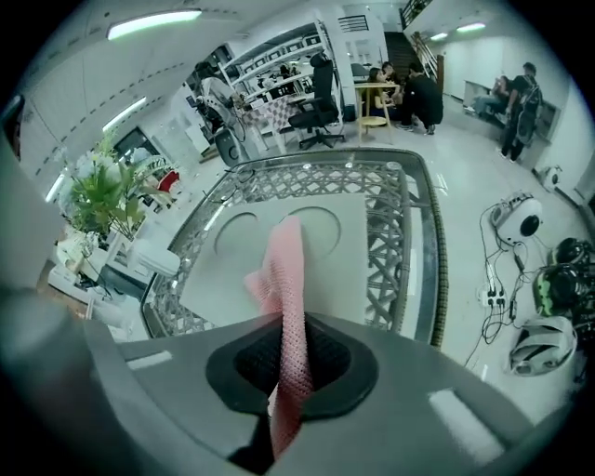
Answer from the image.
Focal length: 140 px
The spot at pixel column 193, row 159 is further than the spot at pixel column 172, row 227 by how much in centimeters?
Just about 173 cm.
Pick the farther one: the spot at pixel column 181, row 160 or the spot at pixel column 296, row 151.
The farther one is the spot at pixel column 181, row 160.
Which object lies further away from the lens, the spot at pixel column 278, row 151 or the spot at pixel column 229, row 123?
My answer is the spot at pixel column 278, row 151.
